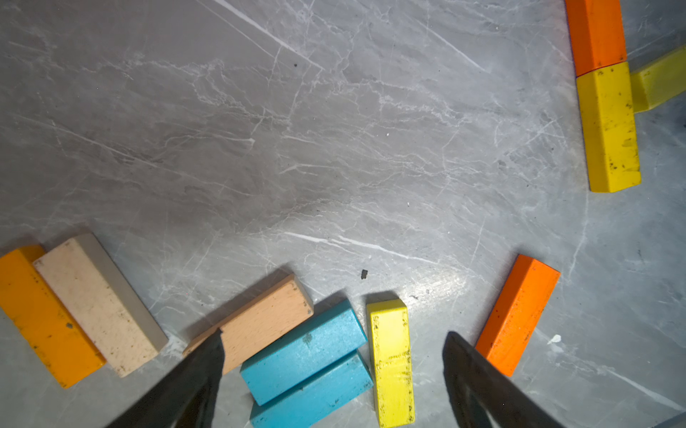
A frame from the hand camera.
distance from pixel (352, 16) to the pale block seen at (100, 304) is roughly 0.25 metres
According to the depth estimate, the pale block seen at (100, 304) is 0.15 metres from the camera.
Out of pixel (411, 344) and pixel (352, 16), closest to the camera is pixel (352, 16).
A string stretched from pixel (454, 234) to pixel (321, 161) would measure 0.12 metres.
